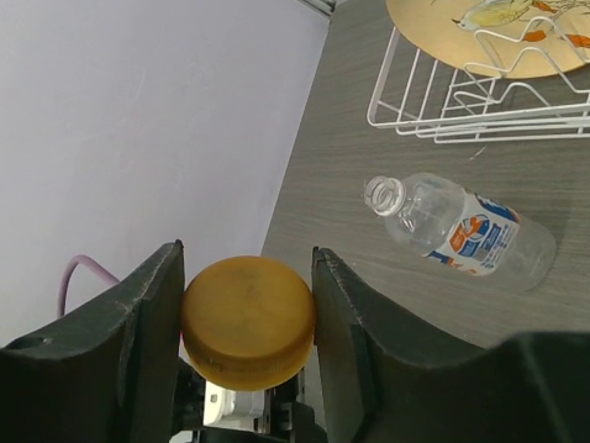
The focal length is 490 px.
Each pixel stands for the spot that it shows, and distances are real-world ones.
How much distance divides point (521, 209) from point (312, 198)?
0.374 meters

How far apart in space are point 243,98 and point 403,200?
628 millimetres

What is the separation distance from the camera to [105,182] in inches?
32.22

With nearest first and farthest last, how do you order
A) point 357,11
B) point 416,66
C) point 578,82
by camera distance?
point 578,82 < point 416,66 < point 357,11

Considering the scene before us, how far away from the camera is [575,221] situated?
0.447m

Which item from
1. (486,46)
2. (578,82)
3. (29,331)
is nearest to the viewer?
(578,82)

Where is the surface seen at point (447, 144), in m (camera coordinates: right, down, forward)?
(0.185, -0.094, 0.599)

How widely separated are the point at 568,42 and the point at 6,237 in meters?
0.798

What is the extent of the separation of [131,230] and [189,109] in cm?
24.7

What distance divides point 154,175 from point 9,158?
0.785ft

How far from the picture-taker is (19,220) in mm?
754

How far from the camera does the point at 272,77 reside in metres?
0.962

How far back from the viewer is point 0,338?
0.759m

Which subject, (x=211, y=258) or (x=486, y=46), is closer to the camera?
(x=486, y=46)

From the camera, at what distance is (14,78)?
728 millimetres

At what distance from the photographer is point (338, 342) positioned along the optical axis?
0.105 meters

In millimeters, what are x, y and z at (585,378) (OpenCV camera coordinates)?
(20, 11, 35)

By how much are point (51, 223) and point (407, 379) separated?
83.5 cm

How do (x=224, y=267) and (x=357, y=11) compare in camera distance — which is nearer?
(x=224, y=267)

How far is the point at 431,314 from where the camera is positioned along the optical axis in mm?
548

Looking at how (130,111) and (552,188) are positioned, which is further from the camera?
(130,111)

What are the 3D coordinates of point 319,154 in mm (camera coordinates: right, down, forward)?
(41, -115, 836)

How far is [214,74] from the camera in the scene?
90.0cm
